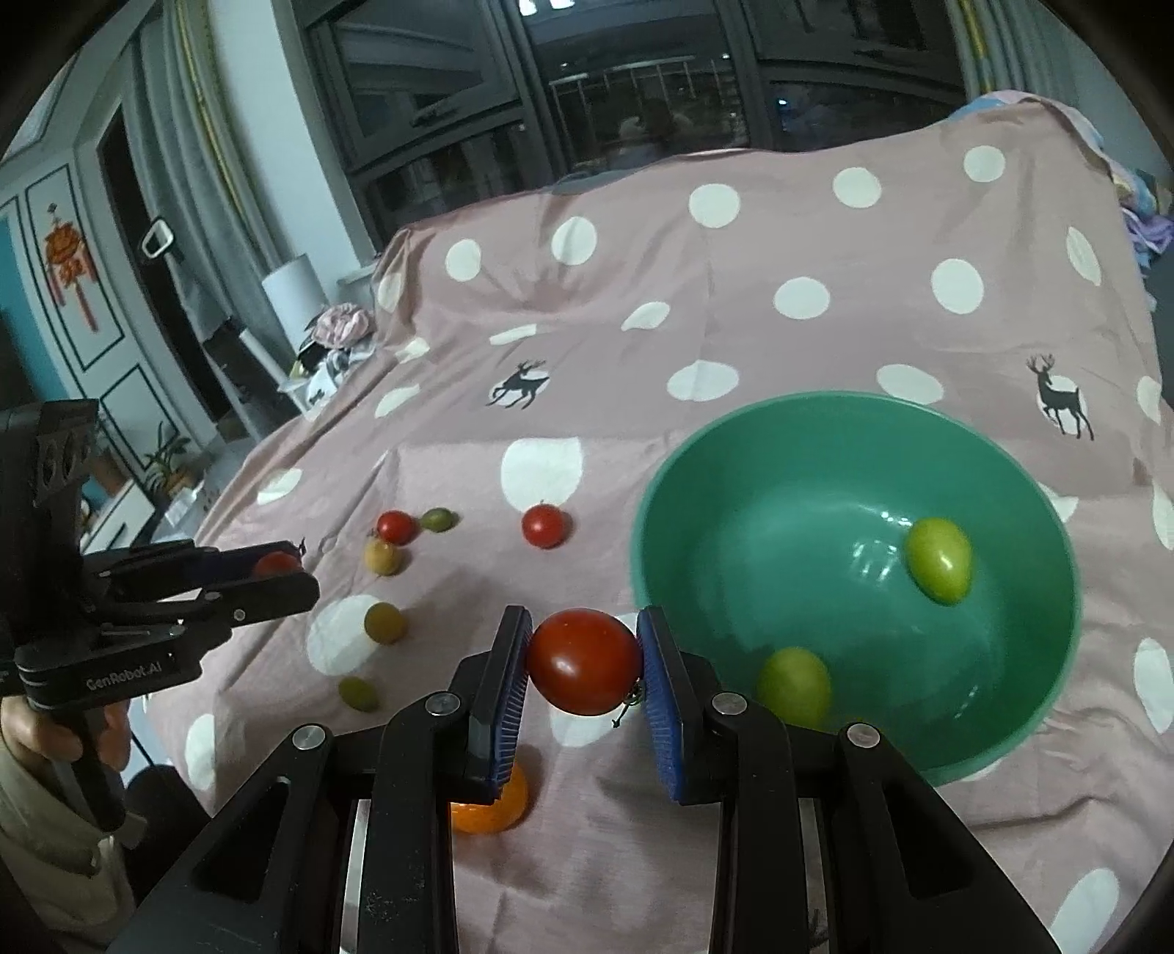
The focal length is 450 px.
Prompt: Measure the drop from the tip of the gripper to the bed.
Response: 10.4 centimetres

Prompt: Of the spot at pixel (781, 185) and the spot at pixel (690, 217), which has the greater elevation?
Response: the spot at pixel (781, 185)

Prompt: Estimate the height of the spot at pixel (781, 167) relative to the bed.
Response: 17.3 centimetres

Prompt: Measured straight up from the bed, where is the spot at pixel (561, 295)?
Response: 2.7 centimetres

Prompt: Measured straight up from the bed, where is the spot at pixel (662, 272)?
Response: 4.3 centimetres

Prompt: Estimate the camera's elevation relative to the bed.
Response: 21.7 centimetres

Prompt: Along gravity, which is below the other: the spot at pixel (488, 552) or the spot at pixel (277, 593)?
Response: the spot at pixel (488, 552)

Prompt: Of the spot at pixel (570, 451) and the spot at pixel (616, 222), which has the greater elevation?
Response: the spot at pixel (616, 222)

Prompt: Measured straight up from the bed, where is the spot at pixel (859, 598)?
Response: 0.0 centimetres

